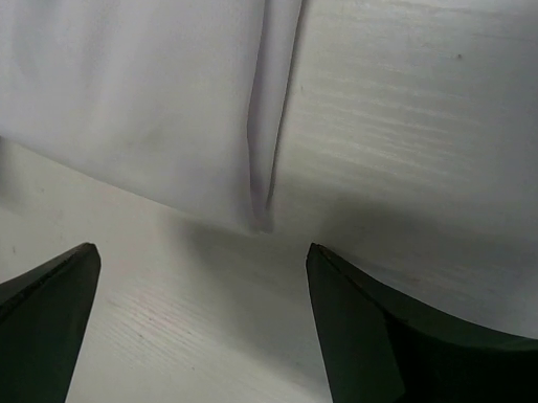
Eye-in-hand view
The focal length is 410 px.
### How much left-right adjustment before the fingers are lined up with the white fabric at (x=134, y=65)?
0.029 metres to the left

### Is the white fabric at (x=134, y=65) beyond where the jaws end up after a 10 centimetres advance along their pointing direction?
no

